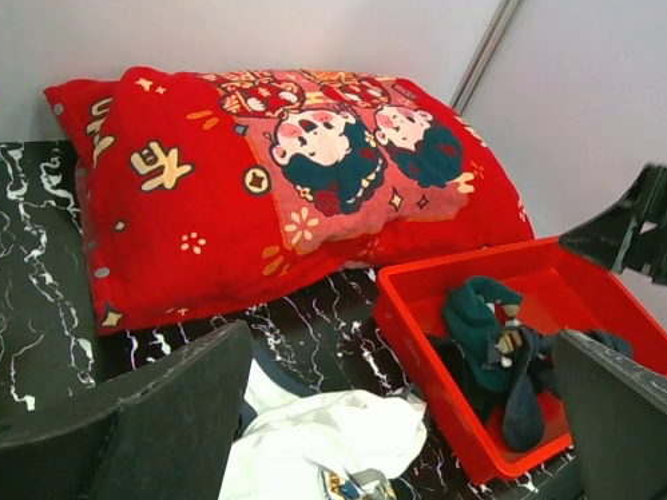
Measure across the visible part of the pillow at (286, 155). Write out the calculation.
Actual size ≈ 29.8 cm
Edges: (267, 71), (315, 279)
Apparent size = sqrt((315 - 267)^2 + (279 - 71)^2) = 213 px
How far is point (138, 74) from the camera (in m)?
0.626
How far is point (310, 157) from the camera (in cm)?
63.1
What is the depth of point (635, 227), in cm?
45.2
